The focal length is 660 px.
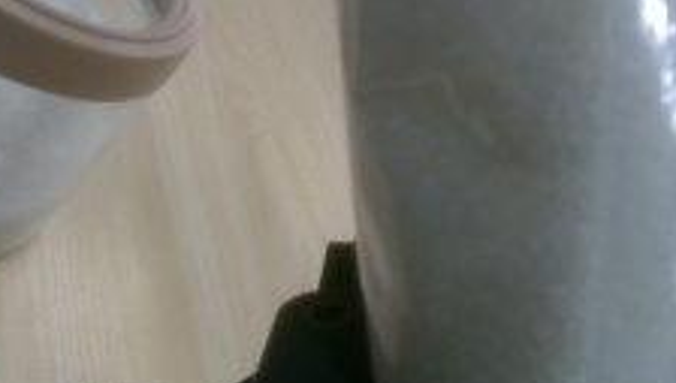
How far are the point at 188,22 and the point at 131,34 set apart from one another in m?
0.021

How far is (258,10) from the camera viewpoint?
0.423m

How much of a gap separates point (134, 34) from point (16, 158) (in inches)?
1.89

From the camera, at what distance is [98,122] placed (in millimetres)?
178

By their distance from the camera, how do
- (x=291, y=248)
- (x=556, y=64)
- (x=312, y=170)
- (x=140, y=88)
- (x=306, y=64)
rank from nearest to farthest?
(x=556, y=64), (x=140, y=88), (x=291, y=248), (x=312, y=170), (x=306, y=64)

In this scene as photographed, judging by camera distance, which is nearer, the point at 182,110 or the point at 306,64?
the point at 182,110

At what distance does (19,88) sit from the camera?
155mm

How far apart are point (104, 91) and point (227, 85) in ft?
0.616

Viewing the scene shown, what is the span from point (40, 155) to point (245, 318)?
10.9 centimetres

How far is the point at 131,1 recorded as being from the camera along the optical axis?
178mm

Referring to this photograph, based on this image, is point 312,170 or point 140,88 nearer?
point 140,88

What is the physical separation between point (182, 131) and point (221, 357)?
10.9 cm

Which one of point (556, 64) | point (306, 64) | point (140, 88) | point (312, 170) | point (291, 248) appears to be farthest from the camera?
point (306, 64)

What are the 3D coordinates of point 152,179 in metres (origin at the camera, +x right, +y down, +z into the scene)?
(-0.073, -0.005, 0.272)

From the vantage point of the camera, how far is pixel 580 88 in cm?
5.3

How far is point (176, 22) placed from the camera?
6.70 inches

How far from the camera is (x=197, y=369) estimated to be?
23.1cm

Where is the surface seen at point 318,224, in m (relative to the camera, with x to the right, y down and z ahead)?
(-0.009, 0.016, 0.331)

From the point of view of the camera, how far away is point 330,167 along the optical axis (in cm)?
37.1

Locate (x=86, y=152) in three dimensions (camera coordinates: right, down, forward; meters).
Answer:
(-0.069, -0.011, 0.189)

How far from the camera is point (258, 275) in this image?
0.279m

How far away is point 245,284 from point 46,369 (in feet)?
0.288

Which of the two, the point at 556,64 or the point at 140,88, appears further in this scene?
the point at 140,88
